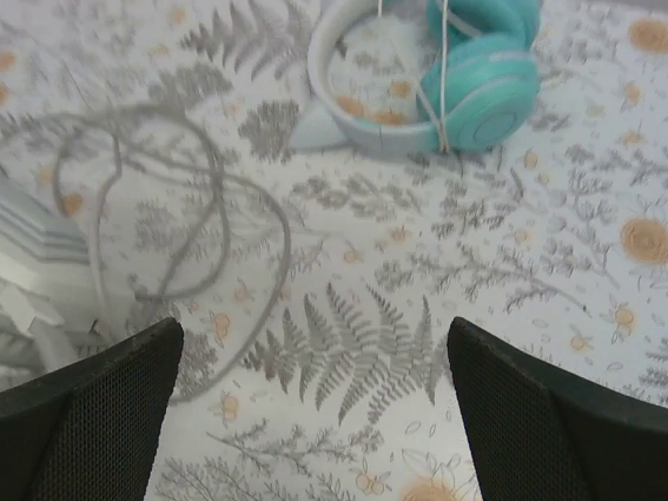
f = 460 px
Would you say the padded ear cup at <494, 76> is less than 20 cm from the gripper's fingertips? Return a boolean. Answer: false
